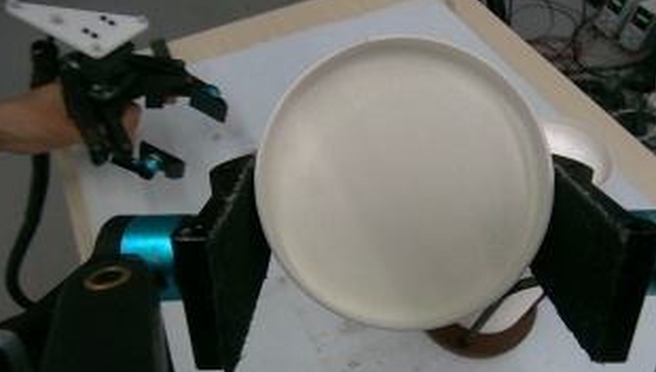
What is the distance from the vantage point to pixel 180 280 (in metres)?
0.078

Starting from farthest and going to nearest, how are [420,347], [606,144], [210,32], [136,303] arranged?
[210,32] → [606,144] → [420,347] → [136,303]

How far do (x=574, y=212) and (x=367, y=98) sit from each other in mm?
48

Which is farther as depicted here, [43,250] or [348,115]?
[43,250]

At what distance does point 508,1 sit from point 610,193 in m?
1.605

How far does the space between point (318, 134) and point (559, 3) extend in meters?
2.041

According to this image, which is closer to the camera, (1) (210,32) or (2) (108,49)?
(2) (108,49)

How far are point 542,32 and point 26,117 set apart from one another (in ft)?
5.653

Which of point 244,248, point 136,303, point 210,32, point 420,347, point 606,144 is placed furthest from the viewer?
point 210,32

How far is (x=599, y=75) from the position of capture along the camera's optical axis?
146.7 centimetres

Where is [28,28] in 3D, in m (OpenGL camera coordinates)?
(-1.064, 0.560, -1.740)

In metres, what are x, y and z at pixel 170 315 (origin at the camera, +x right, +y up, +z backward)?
(-0.133, -0.111, -0.395)

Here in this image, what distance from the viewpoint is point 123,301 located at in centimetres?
6.7

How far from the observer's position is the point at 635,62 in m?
1.476

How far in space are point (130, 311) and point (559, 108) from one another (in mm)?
583

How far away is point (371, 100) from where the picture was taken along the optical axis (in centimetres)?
9.7

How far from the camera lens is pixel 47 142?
0.436m

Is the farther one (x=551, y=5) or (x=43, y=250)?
(x=551, y=5)

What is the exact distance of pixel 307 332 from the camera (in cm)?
38.1

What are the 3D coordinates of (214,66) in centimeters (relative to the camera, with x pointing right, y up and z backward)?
(-13.8, 14.7, -58.6)

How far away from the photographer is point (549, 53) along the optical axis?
1599mm

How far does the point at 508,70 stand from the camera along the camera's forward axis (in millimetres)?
566
